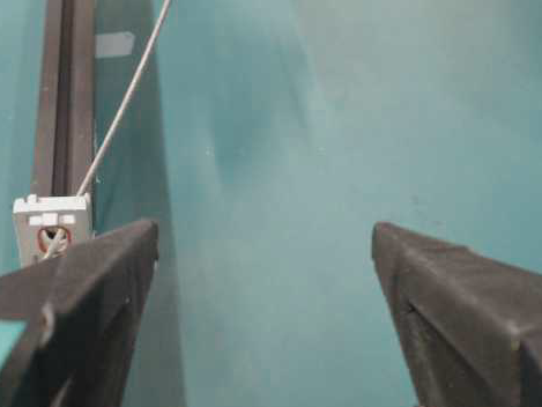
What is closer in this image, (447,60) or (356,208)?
(356,208)

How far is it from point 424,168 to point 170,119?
0.363ft

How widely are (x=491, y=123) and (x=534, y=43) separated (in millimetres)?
78

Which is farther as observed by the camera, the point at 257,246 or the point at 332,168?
the point at 332,168

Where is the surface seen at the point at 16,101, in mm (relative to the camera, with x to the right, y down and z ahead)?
(-108, -43, 316)

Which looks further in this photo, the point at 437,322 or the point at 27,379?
the point at 437,322

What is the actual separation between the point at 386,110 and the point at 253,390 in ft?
0.516

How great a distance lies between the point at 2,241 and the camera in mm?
267

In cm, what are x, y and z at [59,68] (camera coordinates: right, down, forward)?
(-7.9, -5.0, 27.9)

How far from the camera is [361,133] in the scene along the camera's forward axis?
0.332 metres

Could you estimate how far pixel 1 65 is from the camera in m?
0.330

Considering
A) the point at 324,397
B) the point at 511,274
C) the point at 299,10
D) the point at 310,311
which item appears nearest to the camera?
the point at 511,274

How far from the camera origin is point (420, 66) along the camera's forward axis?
0.371 meters

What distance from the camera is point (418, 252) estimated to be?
12.7 centimetres

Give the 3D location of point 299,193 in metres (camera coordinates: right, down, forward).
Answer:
(0.012, -0.004, 0.303)

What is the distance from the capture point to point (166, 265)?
270 millimetres

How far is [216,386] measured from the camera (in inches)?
9.46

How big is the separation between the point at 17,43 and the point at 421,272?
27.5cm

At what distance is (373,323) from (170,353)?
72 mm

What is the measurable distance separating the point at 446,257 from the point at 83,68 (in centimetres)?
19.6

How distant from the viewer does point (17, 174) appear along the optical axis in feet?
0.947

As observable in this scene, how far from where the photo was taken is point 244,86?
344 millimetres

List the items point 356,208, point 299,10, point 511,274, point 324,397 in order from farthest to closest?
1. point 299,10
2. point 356,208
3. point 324,397
4. point 511,274
